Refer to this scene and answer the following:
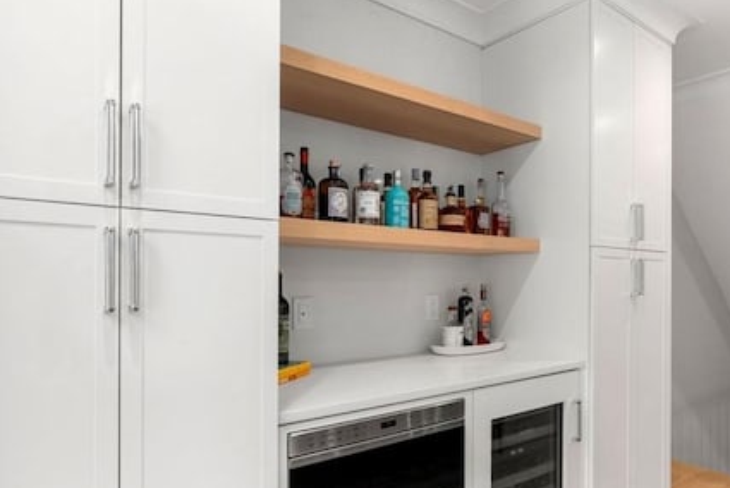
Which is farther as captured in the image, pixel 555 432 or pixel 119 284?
pixel 555 432

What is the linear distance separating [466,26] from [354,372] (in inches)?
66.9

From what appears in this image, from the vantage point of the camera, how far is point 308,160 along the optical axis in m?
2.15

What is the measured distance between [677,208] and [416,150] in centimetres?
284

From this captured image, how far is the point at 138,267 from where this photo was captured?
4.15 feet

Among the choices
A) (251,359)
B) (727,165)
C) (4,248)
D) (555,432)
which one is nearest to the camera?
(4,248)

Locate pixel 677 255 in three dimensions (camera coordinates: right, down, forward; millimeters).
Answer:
(2661, 91, 4348)

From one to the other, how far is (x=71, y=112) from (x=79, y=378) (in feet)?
1.79

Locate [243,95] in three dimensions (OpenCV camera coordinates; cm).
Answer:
(-30, -37, 144)

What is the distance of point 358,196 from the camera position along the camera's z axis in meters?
2.09

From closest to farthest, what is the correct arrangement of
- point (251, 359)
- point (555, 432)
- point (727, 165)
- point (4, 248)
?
point (4, 248), point (251, 359), point (555, 432), point (727, 165)

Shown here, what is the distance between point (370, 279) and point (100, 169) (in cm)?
124

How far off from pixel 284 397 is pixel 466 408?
1.97 ft

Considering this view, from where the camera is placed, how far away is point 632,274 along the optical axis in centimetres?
229

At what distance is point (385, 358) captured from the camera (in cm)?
231

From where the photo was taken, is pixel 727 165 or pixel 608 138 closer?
pixel 608 138

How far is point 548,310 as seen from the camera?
2290mm

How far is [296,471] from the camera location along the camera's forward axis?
4.82 feet

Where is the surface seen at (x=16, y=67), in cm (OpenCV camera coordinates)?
(-67, -34, 119)

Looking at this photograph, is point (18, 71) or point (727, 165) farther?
point (727, 165)

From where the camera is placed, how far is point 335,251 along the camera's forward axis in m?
2.22

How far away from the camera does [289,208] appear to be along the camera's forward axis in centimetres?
191

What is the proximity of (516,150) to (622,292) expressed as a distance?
0.81 meters
